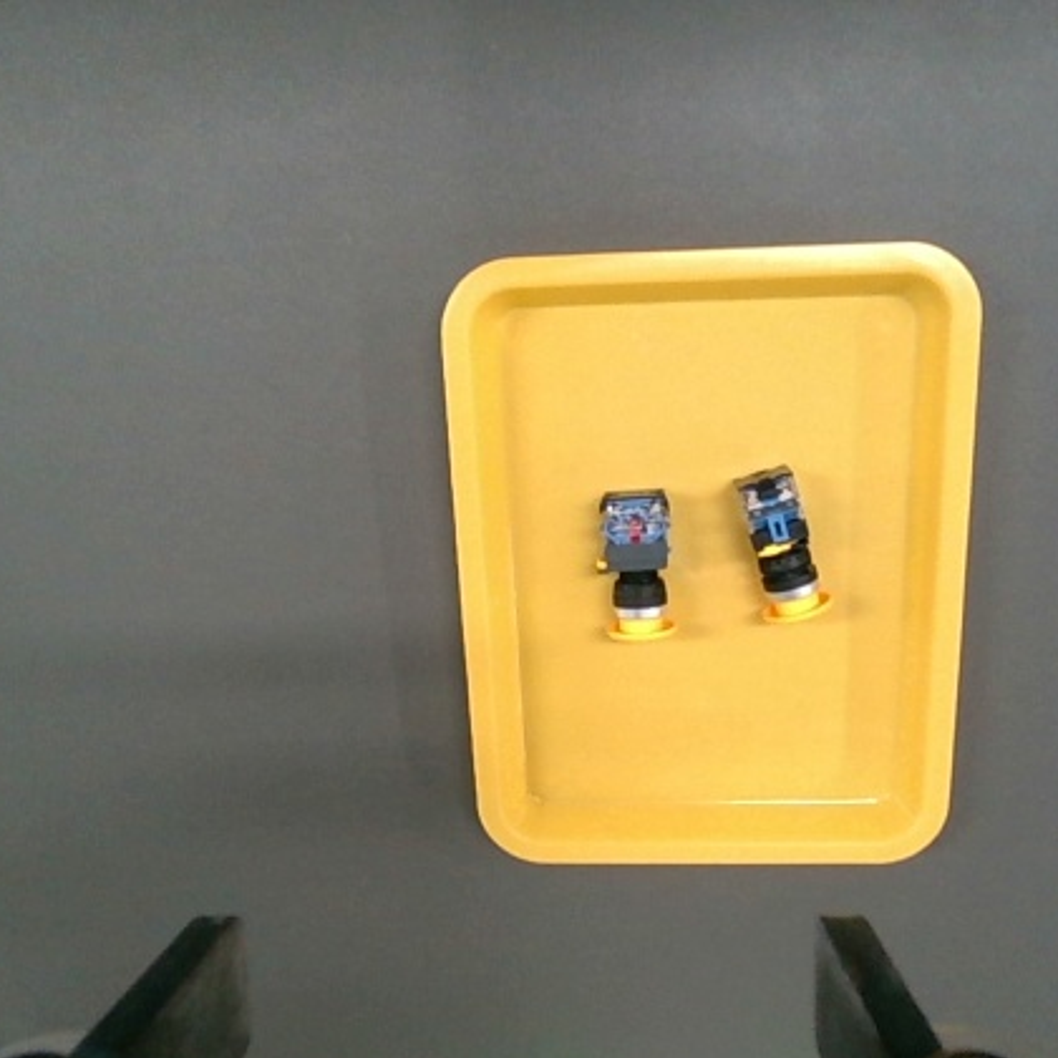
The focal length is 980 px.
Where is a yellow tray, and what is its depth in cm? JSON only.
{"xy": [570, 505], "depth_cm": 53.8}
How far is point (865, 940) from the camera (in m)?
0.14
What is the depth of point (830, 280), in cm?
48.3
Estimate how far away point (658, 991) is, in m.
0.62
